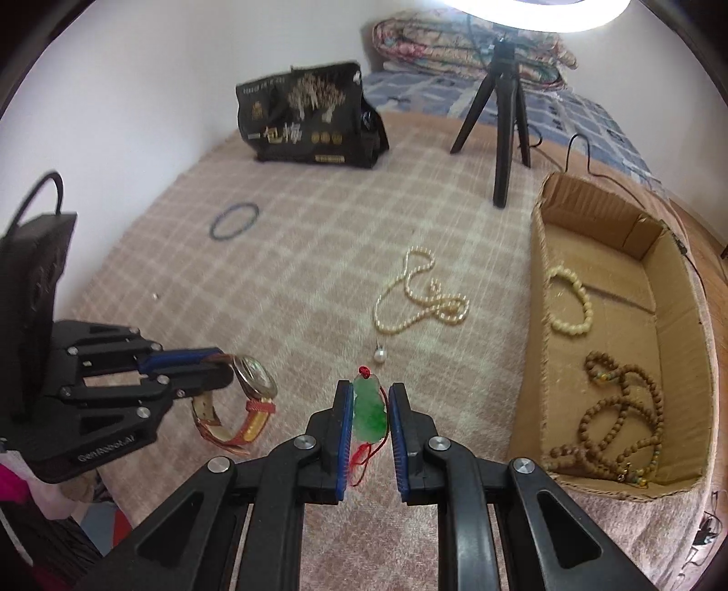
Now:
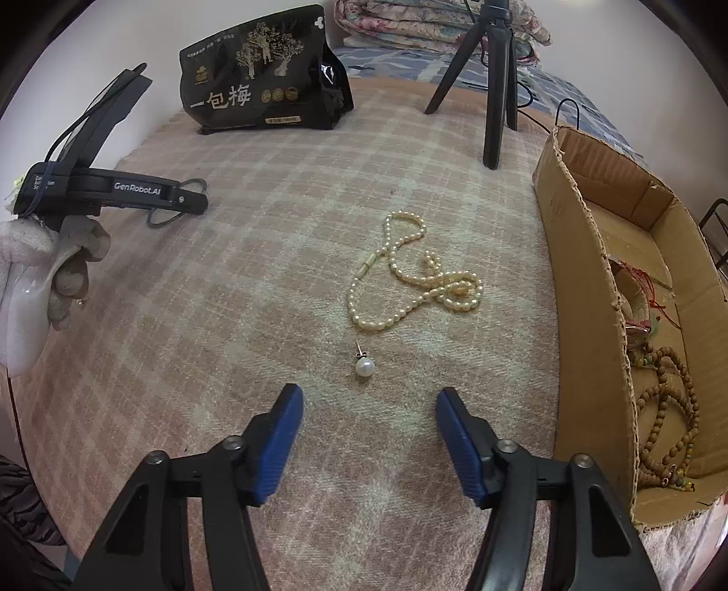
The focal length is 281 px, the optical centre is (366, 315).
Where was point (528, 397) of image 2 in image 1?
[493, 387]
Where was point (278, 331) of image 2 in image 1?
[324, 329]
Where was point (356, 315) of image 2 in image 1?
[378, 322]
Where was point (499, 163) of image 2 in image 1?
[507, 202]
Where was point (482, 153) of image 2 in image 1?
[492, 193]
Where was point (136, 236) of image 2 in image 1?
[207, 248]
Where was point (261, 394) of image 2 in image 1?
[309, 369]
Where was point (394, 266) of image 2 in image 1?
[407, 289]
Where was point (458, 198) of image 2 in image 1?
[463, 237]
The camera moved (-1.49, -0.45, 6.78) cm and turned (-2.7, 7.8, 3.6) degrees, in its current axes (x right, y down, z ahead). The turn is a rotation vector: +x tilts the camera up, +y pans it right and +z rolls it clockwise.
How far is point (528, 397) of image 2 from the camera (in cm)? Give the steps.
In image 1: (493, 387)
Lens distortion: too large to triangulate
Estimated depth ≈ 11.8 cm
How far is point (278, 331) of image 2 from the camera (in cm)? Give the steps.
In image 1: (324, 329)
Lens distortion: small
Without the rotation = (324, 329) rotated by (2.7, -7.8, -3.6) degrees = (285, 320)
Disparity in y = 320 - 331 = -11 px
Pixels from centre = 320 - 315 = 5 px
Depth = (focal length * move down - pixels from centre * move ahead) / disparity = (281 * (-0.45) - 5 * 6.78) / (-11) = (-126.45 - 33.9) / (-11) = -160.35 / (-11) = 14.6 cm
